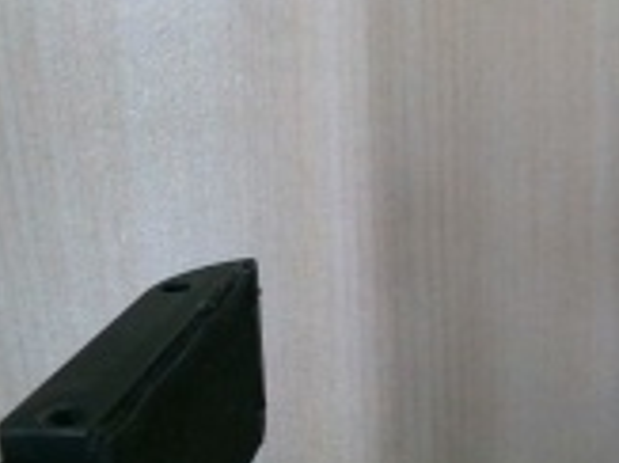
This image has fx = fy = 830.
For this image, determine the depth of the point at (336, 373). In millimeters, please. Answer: 148 millimeters
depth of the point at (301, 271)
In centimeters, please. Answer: 14.7 centimeters
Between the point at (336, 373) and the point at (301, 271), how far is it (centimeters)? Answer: 1.9 centimeters
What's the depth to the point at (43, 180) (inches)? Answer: 6.0 inches
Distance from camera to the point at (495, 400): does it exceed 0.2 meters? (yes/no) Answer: No
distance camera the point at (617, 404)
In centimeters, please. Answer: 14.1 centimeters
